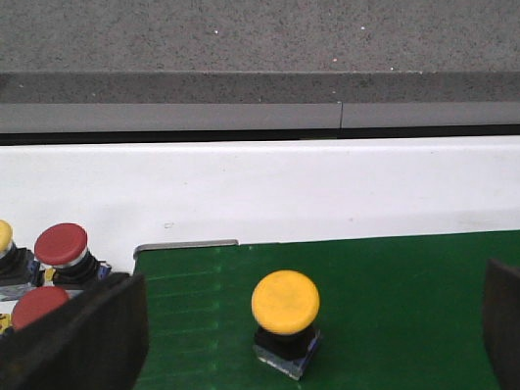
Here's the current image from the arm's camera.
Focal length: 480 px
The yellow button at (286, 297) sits 11.0 in from the camera.
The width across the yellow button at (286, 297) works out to 1.5 in.
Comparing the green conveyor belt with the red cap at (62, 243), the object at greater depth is the red cap.
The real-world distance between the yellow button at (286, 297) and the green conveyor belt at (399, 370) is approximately 3.9 in.
